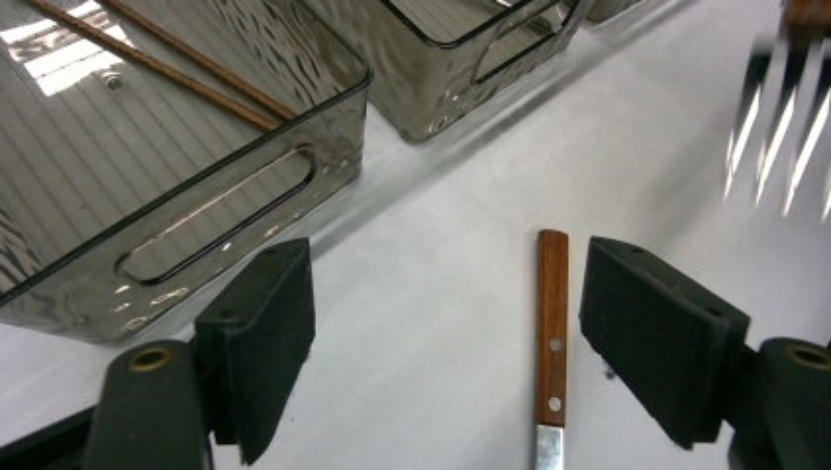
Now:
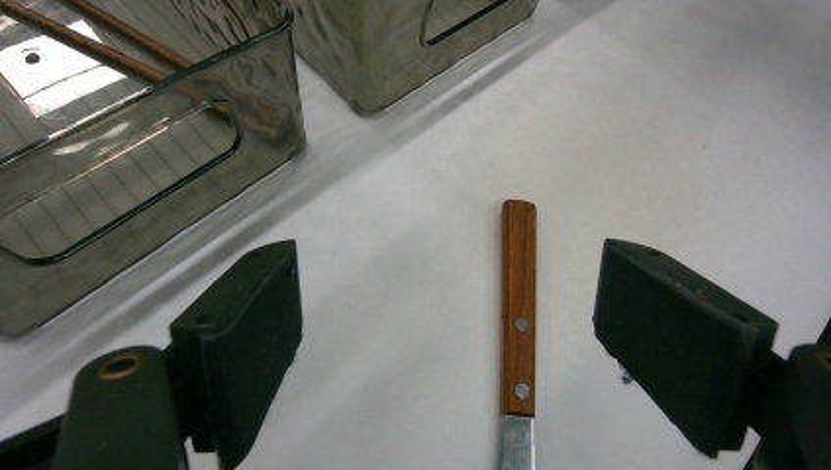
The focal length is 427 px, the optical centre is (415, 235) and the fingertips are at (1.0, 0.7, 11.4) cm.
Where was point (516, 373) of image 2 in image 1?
[550, 389]
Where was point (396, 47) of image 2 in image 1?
[450, 87]
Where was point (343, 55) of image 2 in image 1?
[400, 92]
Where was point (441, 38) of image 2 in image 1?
[488, 77]
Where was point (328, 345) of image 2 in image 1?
[382, 358]
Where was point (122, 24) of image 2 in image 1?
[192, 51]
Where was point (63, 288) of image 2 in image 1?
[157, 303]
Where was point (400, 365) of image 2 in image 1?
[446, 376]
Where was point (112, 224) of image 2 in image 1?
[203, 250]
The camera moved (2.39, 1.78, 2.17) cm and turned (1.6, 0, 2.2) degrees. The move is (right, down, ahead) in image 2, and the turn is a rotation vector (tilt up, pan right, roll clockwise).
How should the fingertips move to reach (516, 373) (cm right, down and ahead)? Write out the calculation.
Same point in image 1: (550, 389)
Lens distortion: small
With the camera's turn undone = (550, 389) rotated by (-1.6, 0, -2.2) degrees = (558, 397)
Shift in x = 558 - 516 = 42 px
Pixels from centre = 558 - 415 = 143 px
Depth = (focal length * move right - pixels from centre * move ahead) / shift = (427 * 2.39 - 143 * 2.17) / 42 = (1020.53 - 310.31) / 42 = 710.22 / 42 = 16.9 cm
Right of the camera = (x - centre x) * depth / focal length = (516 - 415) * 16.9 / 427 = 4.0 cm
Down from the camera = (y - centre y) * depth / focal length = (373 - 235) * 16.9 / 427 = 5.5 cm
Offset = (right, down, depth) - fingertips = (4.0, 5.5, 16.9) - (1.0, 0.7, 11.4) = (3.0, 4.8, 5.5) cm
Between the fingers? no
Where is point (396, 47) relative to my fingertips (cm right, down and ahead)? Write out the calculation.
Same point in image 1: (450, 87)
Lens distortion: small
With the camera's turn undone = (450, 87) rotated by (-1.6, 0, -2.2) degrees = (444, 99)
Shift in y = 99 - 47 = 52 px
Pixels from centre = 99 - 235 = -136 px
Depth = (focal length * move down - pixels from centre * move ahead) / shift = (427 * 1.78 - (-136) * 2.17) / 52 = (760.06 - (-295.12)) / 52 = 1055.18 / 52 = 20.3 cm
Right of the camera = (x - centre x) * depth / focal length = (396 - 415) * 20.3 / 427 = -0.9 cm
Down from the camera = (y - centre y) * depth / focal length = (47 - 235) * 20.3 / 427 = -8.9 cm
Offset = (right, down, depth) - fingertips = (-0.9, -8.9, 20.3) - (1.0, 0.7, 11.4) = (-1.9, -9.6, 8.9) cm
Between the fingers? no
